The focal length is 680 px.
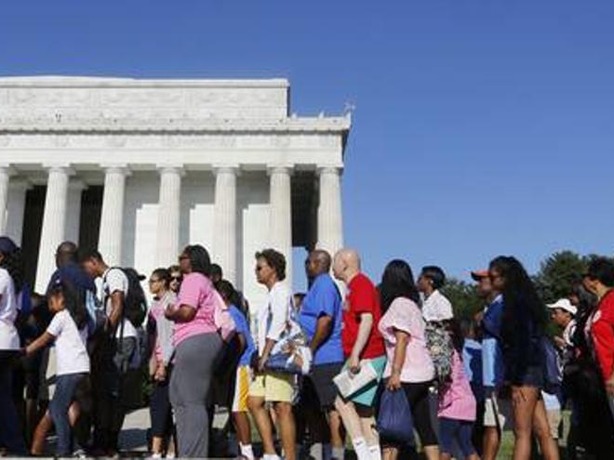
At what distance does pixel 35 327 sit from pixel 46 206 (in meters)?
27.0

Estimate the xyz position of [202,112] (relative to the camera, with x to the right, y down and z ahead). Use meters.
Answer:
(-5.68, -6.36, 36.88)

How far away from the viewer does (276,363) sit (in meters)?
7.56

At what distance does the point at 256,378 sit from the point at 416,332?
217 centimetres

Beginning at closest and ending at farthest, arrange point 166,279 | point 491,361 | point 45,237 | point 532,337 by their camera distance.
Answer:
1. point 532,337
2. point 491,361
3. point 166,279
4. point 45,237

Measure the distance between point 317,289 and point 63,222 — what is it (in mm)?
29605

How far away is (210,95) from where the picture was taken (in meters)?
37.3

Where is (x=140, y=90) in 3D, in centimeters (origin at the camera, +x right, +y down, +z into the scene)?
(-920, -769, 3732)

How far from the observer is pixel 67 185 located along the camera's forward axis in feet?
116

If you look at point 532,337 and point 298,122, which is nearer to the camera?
point 532,337

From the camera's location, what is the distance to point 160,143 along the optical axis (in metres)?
35.0

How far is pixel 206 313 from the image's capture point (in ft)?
23.7

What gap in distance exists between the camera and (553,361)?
25.9 feet

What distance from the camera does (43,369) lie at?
9.34 meters

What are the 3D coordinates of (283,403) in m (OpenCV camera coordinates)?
(-0.27, 1.95, 7.67)

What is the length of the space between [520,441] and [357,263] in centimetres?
241

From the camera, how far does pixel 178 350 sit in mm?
7117

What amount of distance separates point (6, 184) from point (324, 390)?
105 feet

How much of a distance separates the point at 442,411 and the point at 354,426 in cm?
155

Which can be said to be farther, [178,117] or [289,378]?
[178,117]

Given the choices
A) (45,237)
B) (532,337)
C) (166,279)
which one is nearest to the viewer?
(532,337)

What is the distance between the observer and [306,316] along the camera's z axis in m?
7.96

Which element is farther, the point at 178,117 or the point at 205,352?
the point at 178,117
